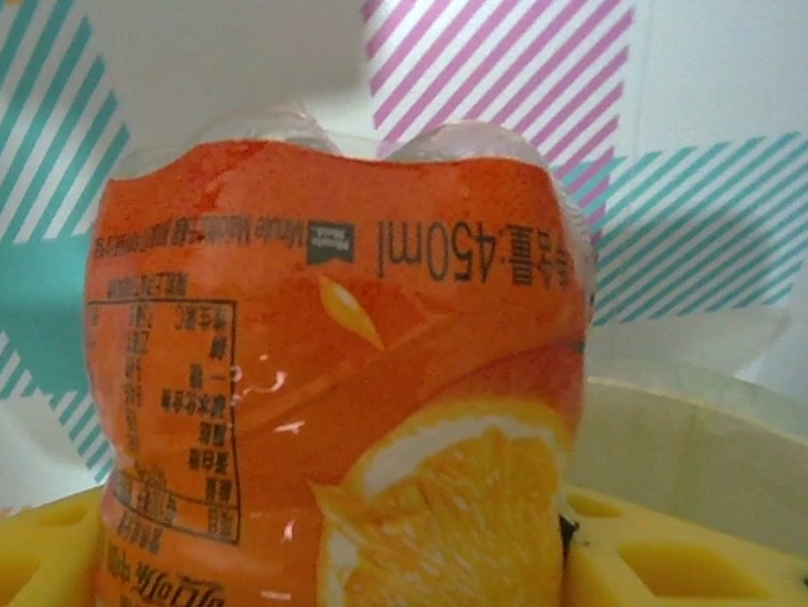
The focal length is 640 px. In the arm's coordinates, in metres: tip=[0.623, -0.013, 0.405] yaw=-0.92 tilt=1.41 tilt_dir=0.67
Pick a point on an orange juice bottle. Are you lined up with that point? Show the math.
Orange juice bottle: at (336, 341)
Where the gripper would land if lowered vertically: (327, 515)
Gap right in the image ≈ 0.006 m
Gap up in the image ≈ -0.007 m (measured in the arm's xy plane; from this camera angle, the point appears above the landing spot)
Image right, in the arm's axes = (cos(yaw), sin(yaw)) = (cos(-0.92), sin(-0.92)) = (0.606, -0.796)
Image up, in the arm's axes = (-sin(yaw), cos(yaw)) = (0.796, 0.606)
Move = gap right * image right + gap up * image up = 0.006 * (0.606, -0.796) + (-0.007) * (0.796, 0.606) = (-0.002, -0.009) m
New position = tip + move = (0.623, -0.013) + (-0.002, -0.009) = (0.621, -0.022) m
Length of the move = sqrt((-0.002)^2 + (-0.009)^2) = 0.009 m
Lined up (within 0.02 m)? 0.009 < 0.02, so yes
